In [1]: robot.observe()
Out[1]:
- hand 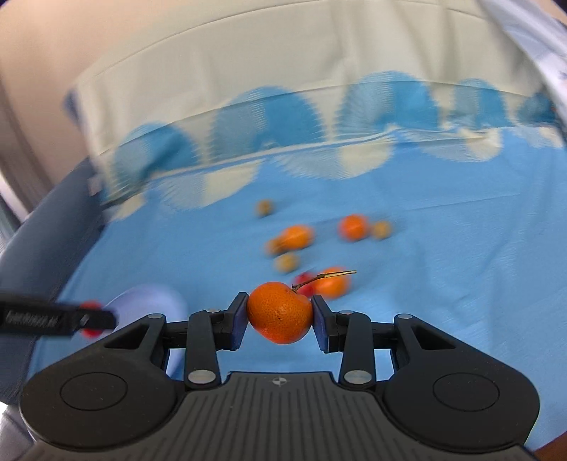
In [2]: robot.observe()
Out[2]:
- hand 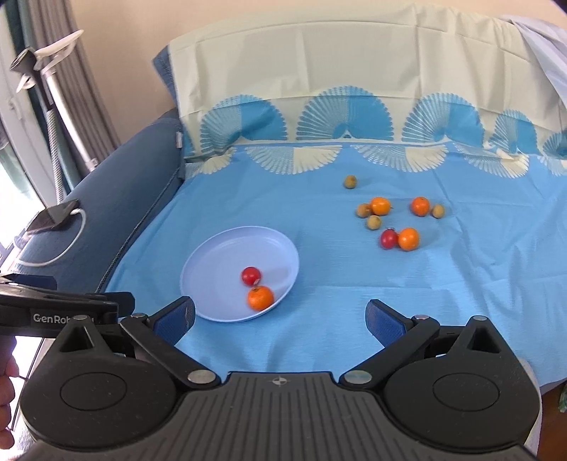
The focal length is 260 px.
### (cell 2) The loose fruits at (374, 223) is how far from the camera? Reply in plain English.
I'd estimate 452 millimeters.

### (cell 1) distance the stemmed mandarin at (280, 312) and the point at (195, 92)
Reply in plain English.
Roughly 578 millimeters in a straight line.

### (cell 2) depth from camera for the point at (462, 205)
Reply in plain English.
It's roughly 458 millimeters from the lens.

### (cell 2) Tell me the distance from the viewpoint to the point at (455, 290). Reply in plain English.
Depth: 331 millimeters.

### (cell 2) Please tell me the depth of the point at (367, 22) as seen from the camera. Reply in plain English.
I'd estimate 496 millimeters.

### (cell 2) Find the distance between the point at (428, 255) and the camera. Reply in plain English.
390 millimeters.

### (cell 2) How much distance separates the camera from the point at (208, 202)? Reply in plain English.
It's roughly 607 millimeters from the lens.

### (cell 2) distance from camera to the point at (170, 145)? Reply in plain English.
Looks like 688 millimeters.

